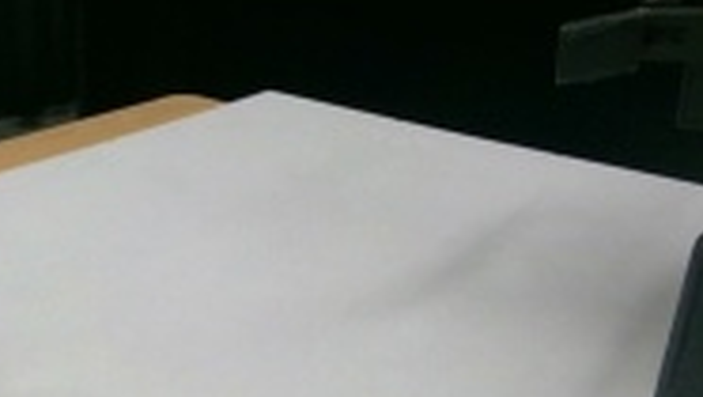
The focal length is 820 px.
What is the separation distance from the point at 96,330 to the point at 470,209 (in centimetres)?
26.5

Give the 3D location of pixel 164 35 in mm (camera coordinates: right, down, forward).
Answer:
(-336, -291, 1474)

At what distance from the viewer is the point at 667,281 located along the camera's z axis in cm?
45.7

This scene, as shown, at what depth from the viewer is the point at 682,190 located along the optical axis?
0.603m

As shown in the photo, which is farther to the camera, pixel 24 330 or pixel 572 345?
pixel 572 345

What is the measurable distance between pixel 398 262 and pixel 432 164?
0.177 m

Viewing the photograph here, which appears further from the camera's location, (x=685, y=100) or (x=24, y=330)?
(x=685, y=100)

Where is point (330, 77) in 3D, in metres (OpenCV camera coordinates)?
(-0.036, -0.176, 1.254)

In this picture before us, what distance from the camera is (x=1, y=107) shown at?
2444 millimetres

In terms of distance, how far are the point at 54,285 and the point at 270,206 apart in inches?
6.22

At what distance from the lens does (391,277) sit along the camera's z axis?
421 mm

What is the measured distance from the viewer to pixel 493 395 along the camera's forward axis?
0.331 metres

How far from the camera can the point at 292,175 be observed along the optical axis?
0.554 meters

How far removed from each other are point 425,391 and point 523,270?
0.460ft

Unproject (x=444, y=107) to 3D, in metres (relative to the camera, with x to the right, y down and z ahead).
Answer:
(0.114, -0.115, 1.124)

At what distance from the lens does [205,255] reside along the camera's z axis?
0.421m

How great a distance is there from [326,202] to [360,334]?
0.161m

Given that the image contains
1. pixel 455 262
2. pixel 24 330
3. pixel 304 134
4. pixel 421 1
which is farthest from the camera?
pixel 421 1

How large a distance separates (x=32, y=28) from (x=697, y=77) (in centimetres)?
238.6

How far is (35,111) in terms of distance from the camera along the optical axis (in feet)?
8.368

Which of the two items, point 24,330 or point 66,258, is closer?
point 24,330

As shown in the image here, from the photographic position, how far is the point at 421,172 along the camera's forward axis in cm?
58.6

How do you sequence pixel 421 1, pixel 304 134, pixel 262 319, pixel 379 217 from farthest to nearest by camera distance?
pixel 421 1, pixel 304 134, pixel 379 217, pixel 262 319
